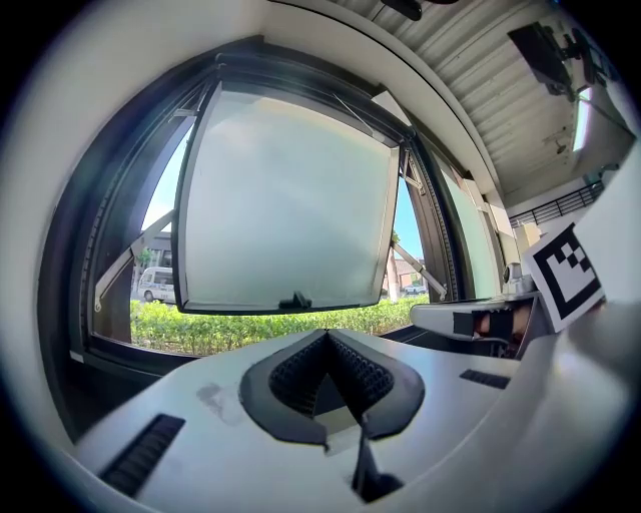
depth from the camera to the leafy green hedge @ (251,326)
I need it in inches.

39in.

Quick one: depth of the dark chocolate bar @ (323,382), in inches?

This image doesn't seem to have a dark chocolate bar in it.

